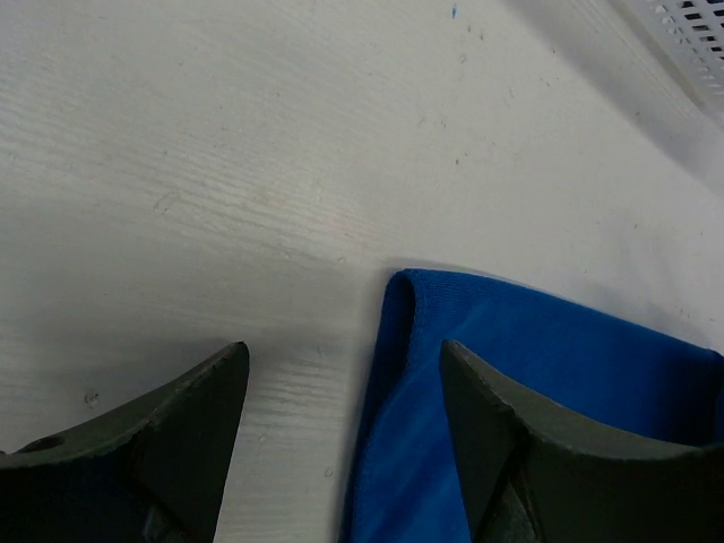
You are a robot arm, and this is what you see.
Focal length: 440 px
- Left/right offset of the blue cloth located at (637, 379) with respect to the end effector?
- right: 19.4 centimetres
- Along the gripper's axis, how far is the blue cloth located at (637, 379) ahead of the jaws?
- 6.6 centimetres
